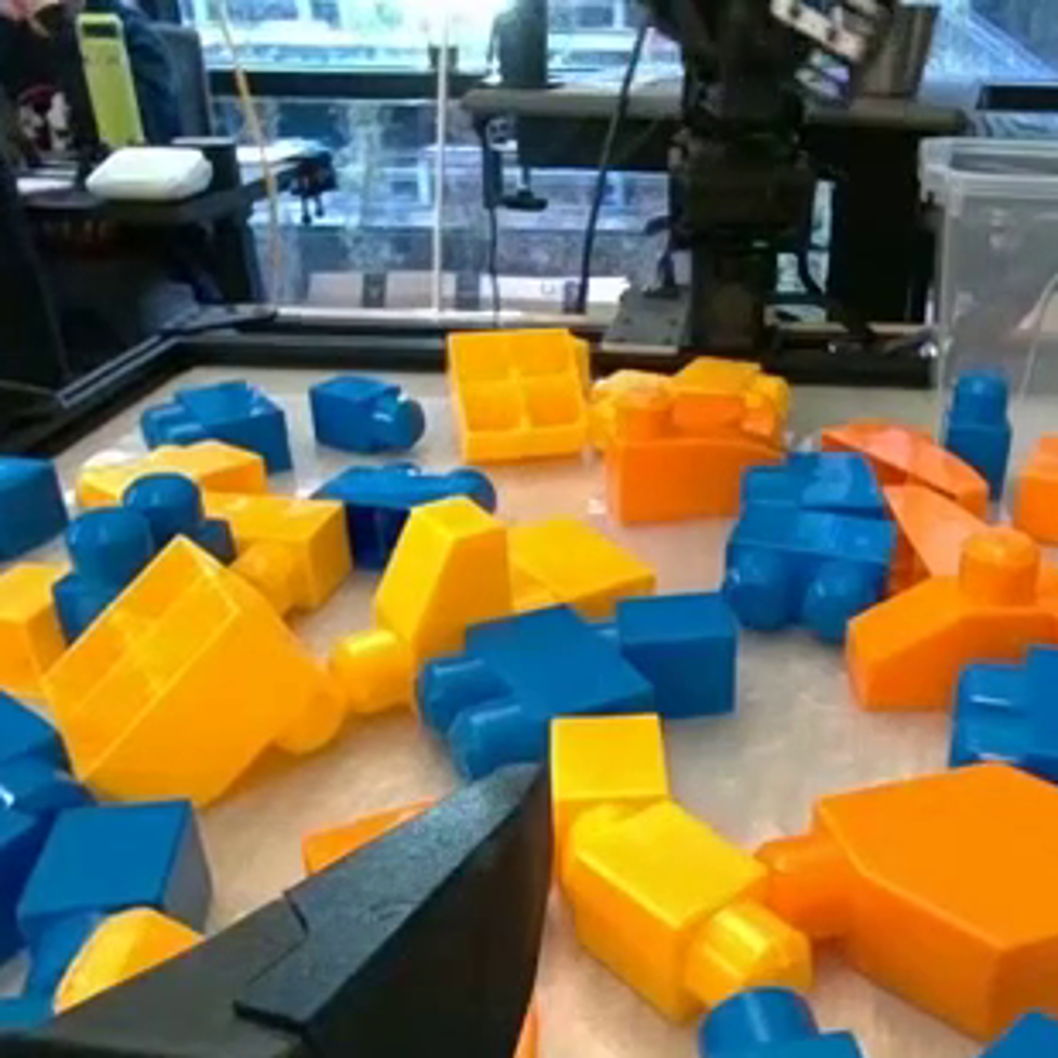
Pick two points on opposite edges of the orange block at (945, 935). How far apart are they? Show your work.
Actual span ~ 6.5 cm
Edge pixels: (912, 782), (966, 1033)
Span in pixels = sqrt((966 - 912)**2 + (1033 - 782)**2) = 257 px
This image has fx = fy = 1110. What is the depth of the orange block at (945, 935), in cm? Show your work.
Depth = focal length * actual span / span in pixels = 1110 * 6.5 / 257 = 28.1 cm
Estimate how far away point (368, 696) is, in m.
0.368
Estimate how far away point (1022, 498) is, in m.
0.521
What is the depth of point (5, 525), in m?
0.470
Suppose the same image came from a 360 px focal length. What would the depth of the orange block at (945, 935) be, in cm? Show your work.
Depth = focal length * actual span / span in pixels = 360 * 6.5 / 257 = 9.1 cm
